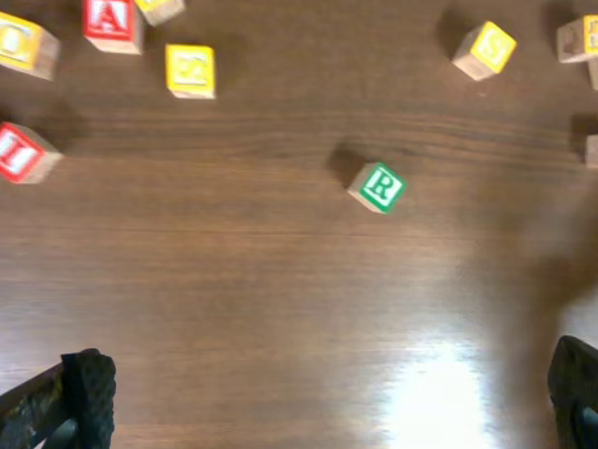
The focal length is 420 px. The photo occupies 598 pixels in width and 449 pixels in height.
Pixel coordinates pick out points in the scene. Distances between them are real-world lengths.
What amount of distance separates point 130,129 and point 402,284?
0.258 meters

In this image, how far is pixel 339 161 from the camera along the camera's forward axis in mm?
349

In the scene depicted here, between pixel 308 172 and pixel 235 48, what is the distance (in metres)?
0.112

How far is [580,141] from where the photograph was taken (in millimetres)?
380

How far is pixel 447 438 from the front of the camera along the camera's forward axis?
393mm

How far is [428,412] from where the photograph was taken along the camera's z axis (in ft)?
1.268

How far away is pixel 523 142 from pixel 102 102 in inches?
14.07

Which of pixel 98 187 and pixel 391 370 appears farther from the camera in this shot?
pixel 391 370

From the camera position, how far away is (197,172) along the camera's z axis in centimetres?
33.4

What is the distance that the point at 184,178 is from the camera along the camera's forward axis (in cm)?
33.3

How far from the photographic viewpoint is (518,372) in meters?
0.396

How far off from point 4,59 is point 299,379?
0.321 meters

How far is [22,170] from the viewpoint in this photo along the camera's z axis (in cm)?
28.9

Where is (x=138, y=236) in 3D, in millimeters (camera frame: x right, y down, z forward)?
(-125, 10, 333)

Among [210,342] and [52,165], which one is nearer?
[52,165]

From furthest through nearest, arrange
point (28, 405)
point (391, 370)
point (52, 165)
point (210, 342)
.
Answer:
point (391, 370)
point (210, 342)
point (52, 165)
point (28, 405)

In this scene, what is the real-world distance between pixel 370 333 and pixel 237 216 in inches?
6.13

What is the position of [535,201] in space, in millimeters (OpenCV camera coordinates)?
(221, -21, 379)

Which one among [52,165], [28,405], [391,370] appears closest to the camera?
[28,405]

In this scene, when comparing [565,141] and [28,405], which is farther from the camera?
[565,141]

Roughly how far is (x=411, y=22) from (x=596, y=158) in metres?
0.212

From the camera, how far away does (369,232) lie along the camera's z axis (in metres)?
0.360

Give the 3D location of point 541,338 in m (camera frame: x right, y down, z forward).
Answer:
(0.238, 0.112, 0.396)
